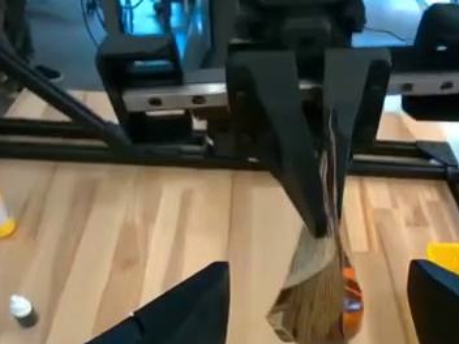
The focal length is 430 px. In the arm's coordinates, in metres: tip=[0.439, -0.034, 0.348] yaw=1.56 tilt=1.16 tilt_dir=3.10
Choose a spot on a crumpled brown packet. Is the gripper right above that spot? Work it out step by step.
Crumpled brown packet: pixel (317, 304)
Spot straight below the gripper: below the image
Gap right in the image ≈ 0.002 m
Gap up in the image ≈ 0.020 m
Image right, in the arm's axes = (cos(yaw), sin(yaw)) = (cos(1.56), sin(1.56)) = (0.011, 1.000)
Image up, in the arm's axes = (-sin(yaw), cos(yaw)) = (-1.000, 0.011)
Move = gap right × image right + gap up × image up = 0.002 × (0.011, 1.000) + 0.020 × (-1.000, 0.011) = (-0.020, 0.002) m
Goal = tip + move = (0.439, -0.034) + (-0.020, 0.002) = (0.419, -0.032) m
Length of the move = √((-0.020)² + 0.002²) = 0.02010 m
Lined up (within 0.02 m)? 0.02010 ≥ 0.02, so no
